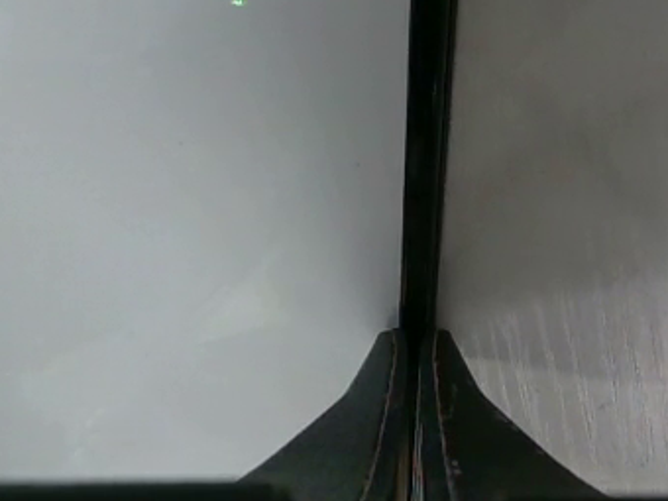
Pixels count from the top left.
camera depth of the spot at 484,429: 9 cm
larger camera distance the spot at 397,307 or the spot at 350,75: The spot at 397,307
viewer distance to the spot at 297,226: 15 cm
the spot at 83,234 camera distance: 18 cm
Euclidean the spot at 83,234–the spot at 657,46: 13 cm
